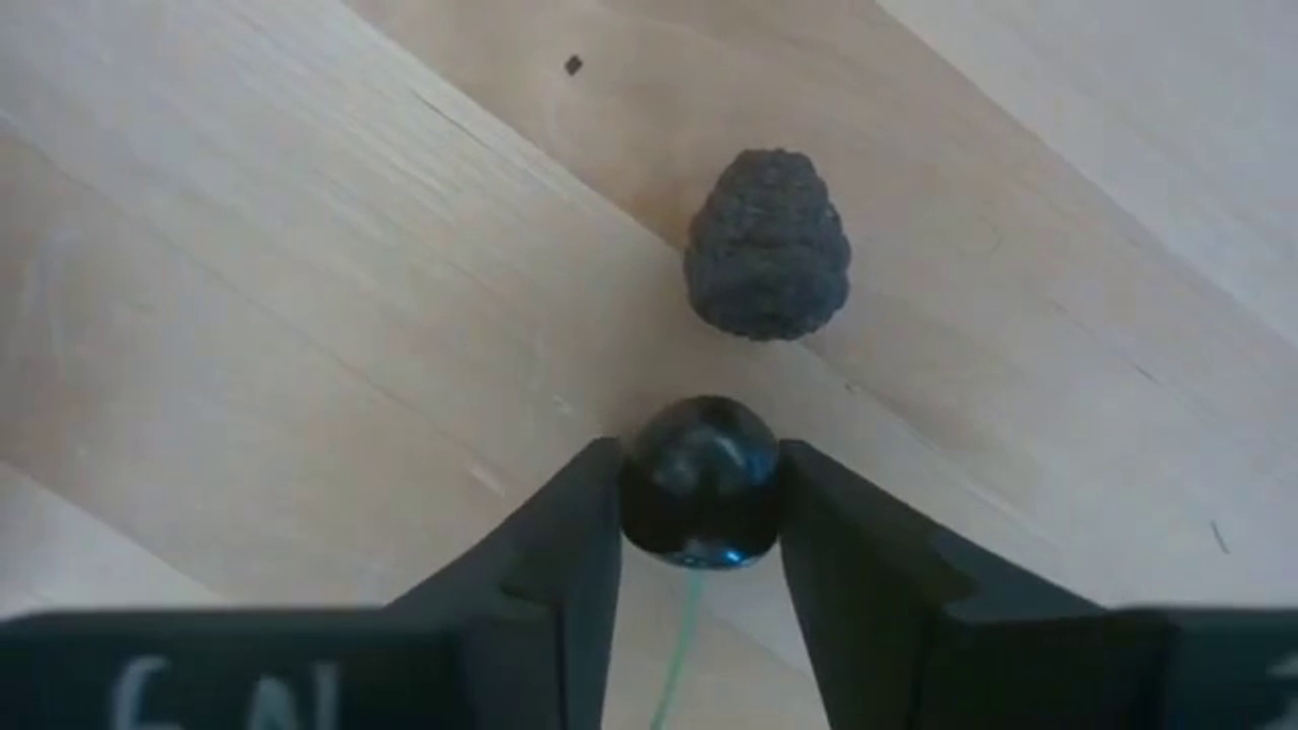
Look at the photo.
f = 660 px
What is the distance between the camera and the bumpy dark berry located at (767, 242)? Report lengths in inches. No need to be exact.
About 3 inches.
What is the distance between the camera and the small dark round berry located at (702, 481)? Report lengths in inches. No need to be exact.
About 4 inches.
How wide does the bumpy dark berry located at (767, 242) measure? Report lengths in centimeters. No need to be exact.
About 2 centimeters.
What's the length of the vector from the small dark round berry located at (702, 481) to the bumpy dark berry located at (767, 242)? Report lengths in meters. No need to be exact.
About 0.03 meters.
